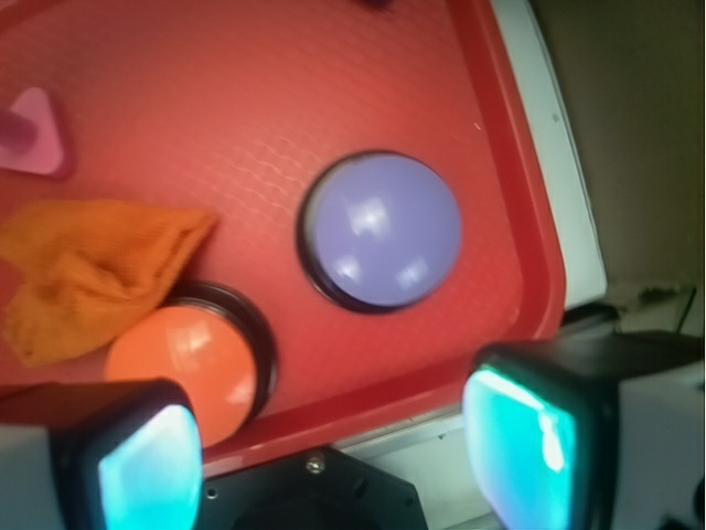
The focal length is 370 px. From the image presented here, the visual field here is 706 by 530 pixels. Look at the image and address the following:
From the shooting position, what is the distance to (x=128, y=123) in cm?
18.5

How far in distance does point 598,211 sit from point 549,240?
5.3cm

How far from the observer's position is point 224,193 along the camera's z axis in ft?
0.628

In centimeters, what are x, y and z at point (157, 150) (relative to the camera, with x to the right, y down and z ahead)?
(-9.4, -6.3, 18.8)

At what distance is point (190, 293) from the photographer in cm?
17.4

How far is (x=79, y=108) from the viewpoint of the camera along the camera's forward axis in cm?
18.2

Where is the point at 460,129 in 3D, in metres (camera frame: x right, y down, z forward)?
(0.069, -0.077, 0.197)

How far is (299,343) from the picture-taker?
0.199 m

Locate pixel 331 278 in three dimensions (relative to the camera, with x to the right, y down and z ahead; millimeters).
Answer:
(-2, 4, 165)

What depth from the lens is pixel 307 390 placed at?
20.1cm

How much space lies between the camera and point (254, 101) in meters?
0.189

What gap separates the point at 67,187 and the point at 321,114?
141 mm

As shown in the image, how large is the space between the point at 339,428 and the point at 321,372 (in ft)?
0.101

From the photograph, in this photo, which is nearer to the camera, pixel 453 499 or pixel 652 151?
pixel 652 151

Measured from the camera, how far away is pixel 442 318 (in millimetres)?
206

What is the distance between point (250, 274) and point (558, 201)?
18.5cm

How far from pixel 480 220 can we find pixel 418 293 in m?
0.066

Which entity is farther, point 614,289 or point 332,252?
point 614,289

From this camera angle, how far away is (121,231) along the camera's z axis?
0.563 ft

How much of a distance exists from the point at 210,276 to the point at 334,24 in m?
0.151

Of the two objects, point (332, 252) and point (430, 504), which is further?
point (430, 504)
